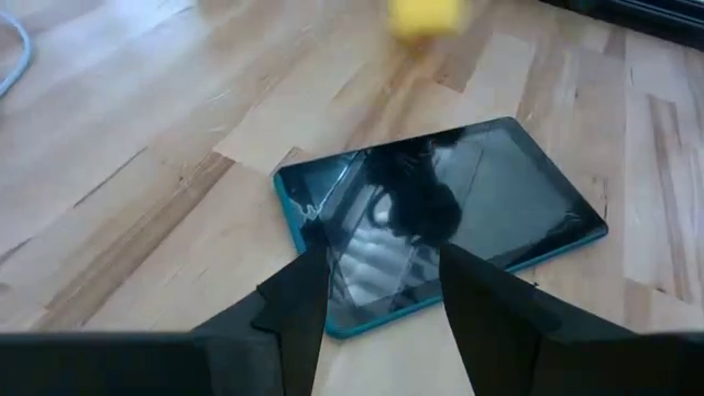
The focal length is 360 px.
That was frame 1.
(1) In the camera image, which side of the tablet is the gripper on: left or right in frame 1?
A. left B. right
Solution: A
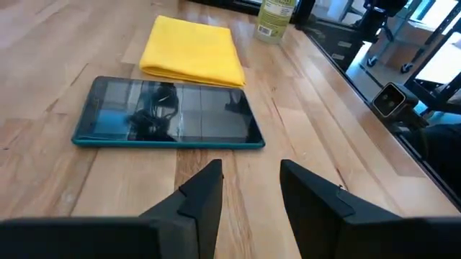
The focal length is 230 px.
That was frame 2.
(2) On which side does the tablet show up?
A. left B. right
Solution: A
